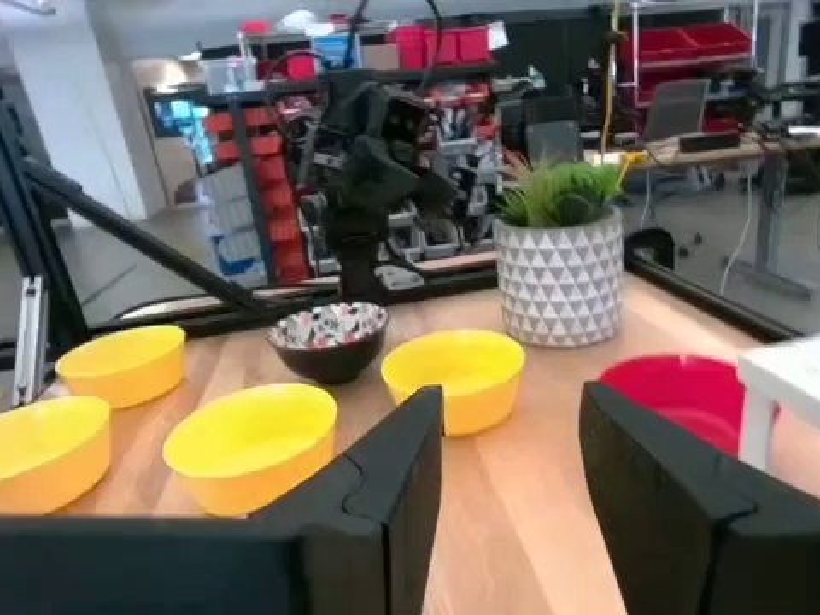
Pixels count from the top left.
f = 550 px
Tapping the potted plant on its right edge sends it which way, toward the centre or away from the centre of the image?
toward the centre
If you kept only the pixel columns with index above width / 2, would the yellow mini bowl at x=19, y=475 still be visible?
no
